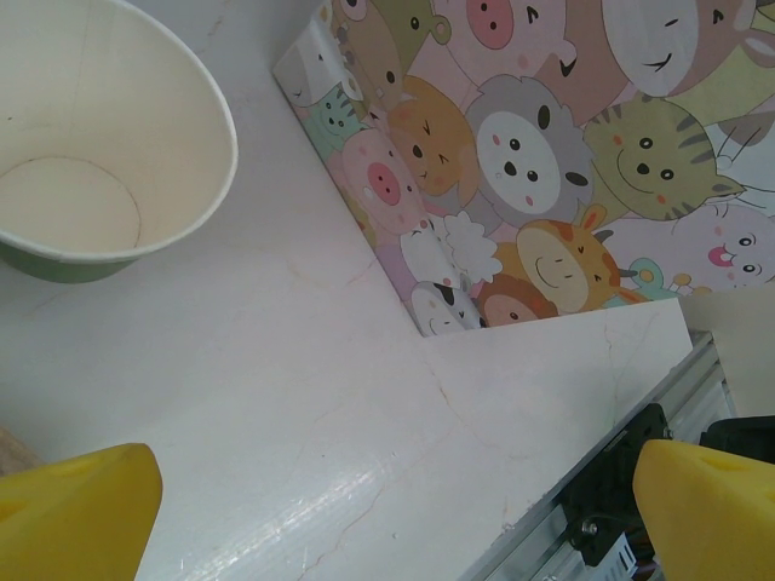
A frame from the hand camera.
**does the gripper need to shift left to line up with the paper cup
Reply YES or NO.**
YES.

**What's the camera depth reading for the paper cup?**
21.0 cm.

